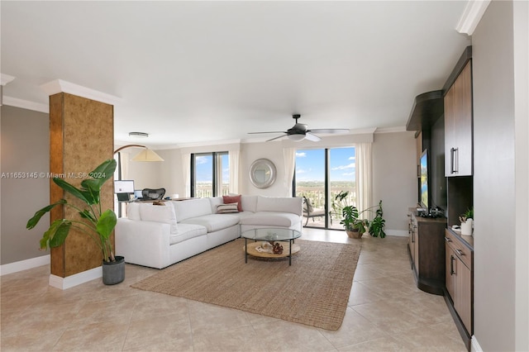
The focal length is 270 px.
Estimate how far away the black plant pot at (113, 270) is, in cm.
335.4
